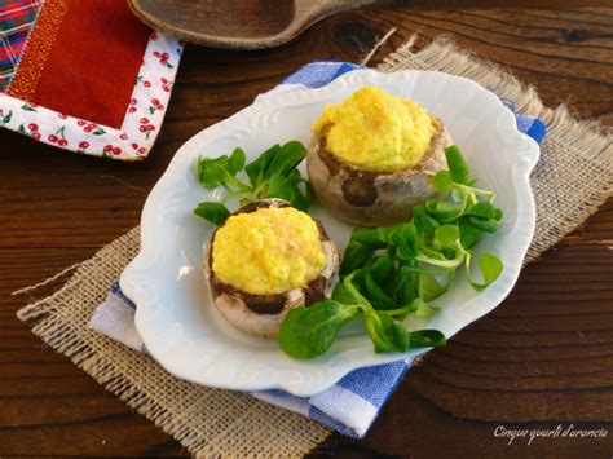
open gripper how much for the stuffed mushroom located at (375,157)? Tell me briefly.
3 in, roughly.
Figure out the length of the mushroom cap located at (374,185). Tell me briefly.
Somewhere around 3 in.
